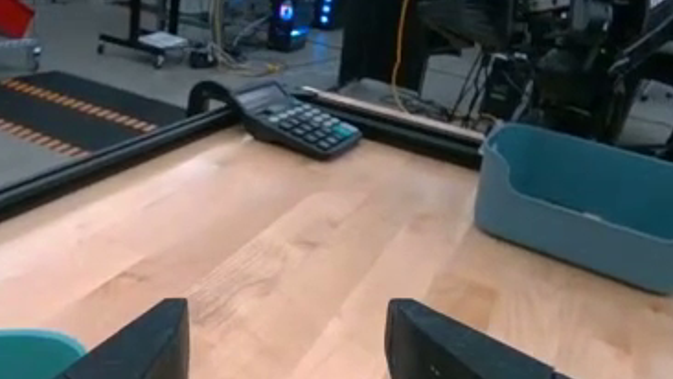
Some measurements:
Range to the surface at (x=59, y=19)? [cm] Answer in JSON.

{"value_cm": 496.7}

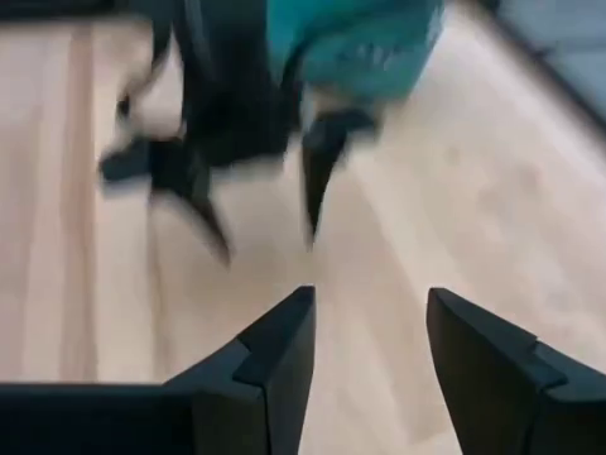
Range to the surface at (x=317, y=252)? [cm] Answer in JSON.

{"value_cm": 34.8}

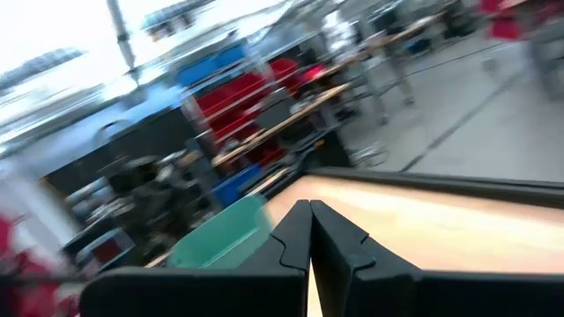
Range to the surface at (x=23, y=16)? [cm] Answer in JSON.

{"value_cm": 336.8}

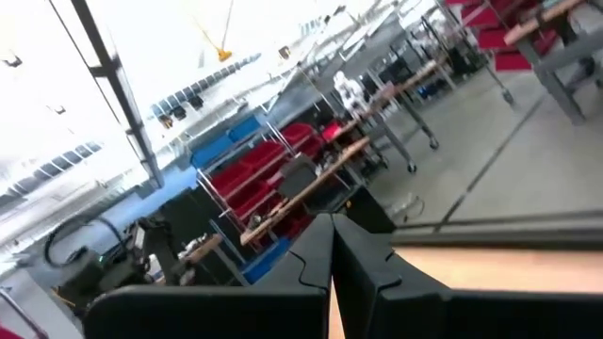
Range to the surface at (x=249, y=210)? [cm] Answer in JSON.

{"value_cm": 369.3}

